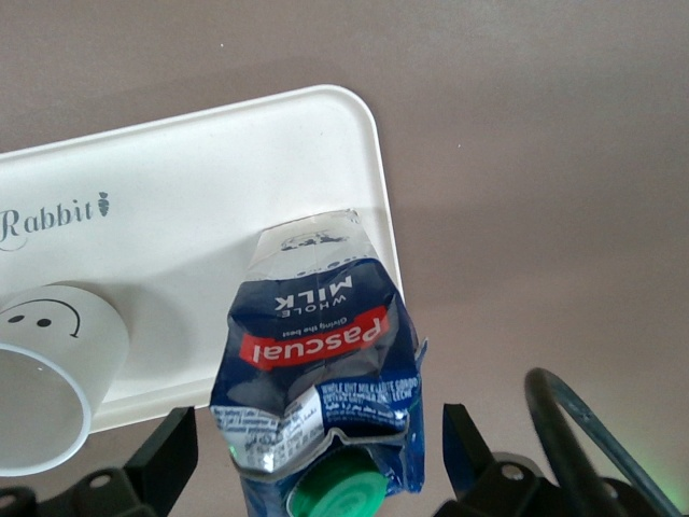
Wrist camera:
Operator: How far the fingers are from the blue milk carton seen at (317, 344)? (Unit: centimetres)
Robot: The distance from the fingertips to the blue milk carton seen at (317, 344) is 3.3 cm.
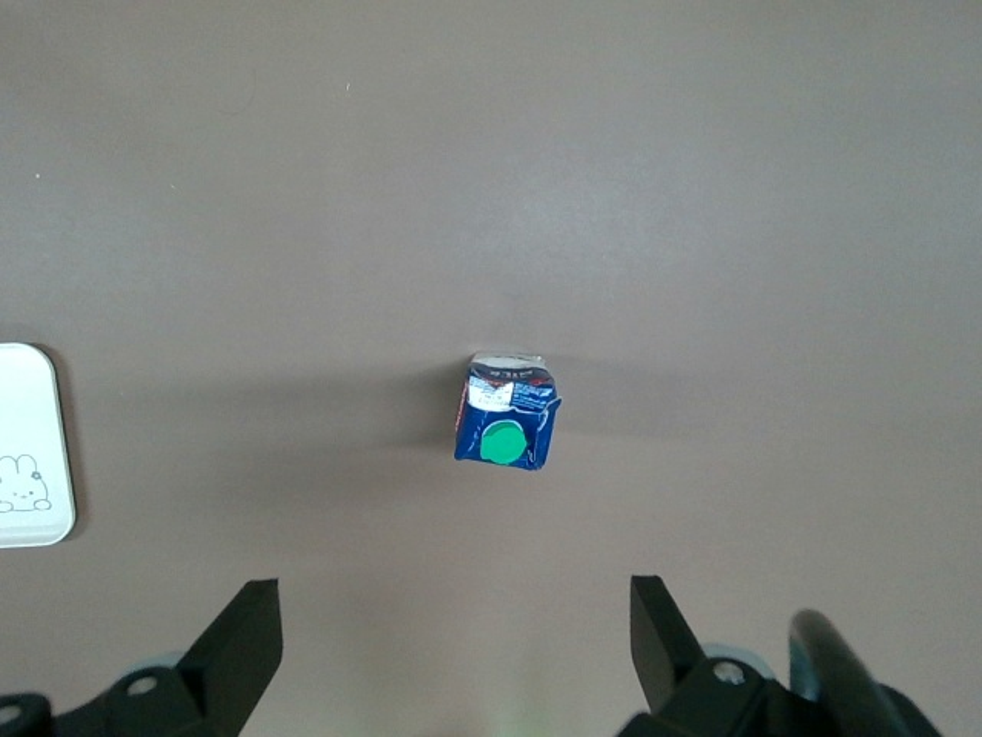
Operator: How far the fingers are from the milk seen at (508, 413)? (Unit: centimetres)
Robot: The distance from the fingertips to the milk seen at (508, 413) is 27.1 cm.
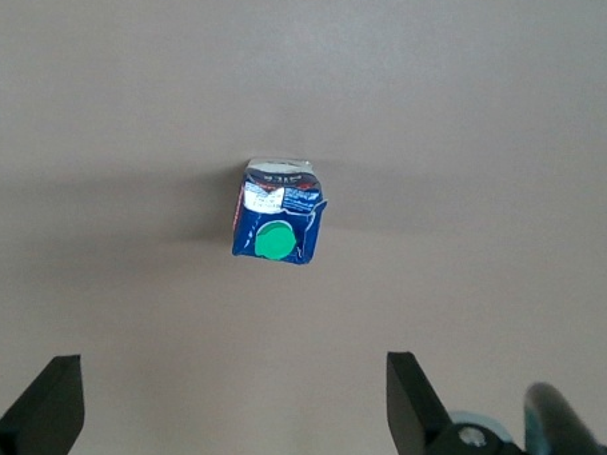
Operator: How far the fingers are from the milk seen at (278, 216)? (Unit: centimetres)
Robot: The distance from the fingertips to the milk seen at (278, 216) is 26.2 cm.
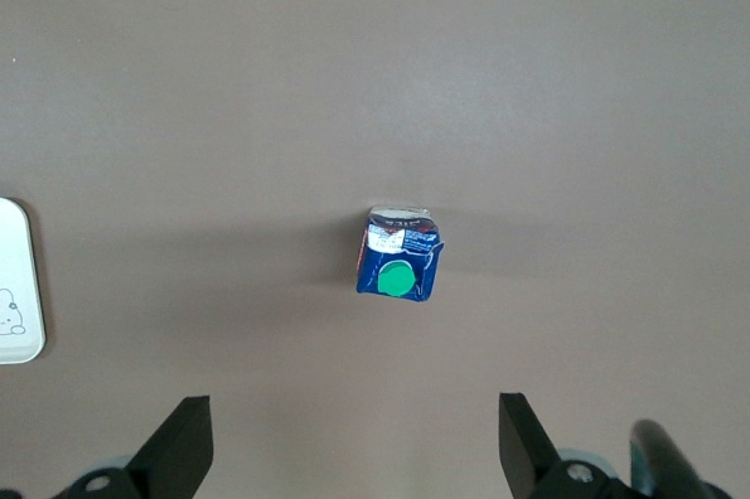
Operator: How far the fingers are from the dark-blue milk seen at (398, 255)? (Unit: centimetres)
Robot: The distance from the fingertips to the dark-blue milk seen at (398, 255) is 27.3 cm.
